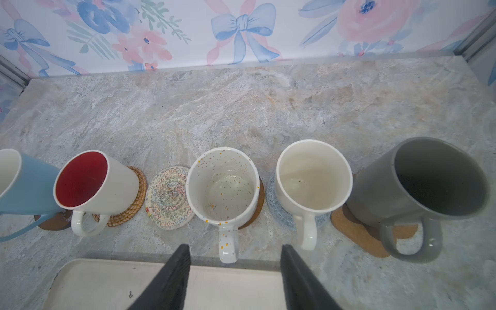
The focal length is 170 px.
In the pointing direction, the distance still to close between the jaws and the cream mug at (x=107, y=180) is 15.2 cm.
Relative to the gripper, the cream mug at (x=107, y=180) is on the left.
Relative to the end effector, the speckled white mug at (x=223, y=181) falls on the left.
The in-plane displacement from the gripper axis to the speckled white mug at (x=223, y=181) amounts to 1.7 cm to the left and 8.4 cm down.
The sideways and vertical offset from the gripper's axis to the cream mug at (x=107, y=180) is 18.2 cm to the left and 5.7 cm down.
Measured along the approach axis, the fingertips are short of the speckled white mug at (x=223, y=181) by 18.6 cm.
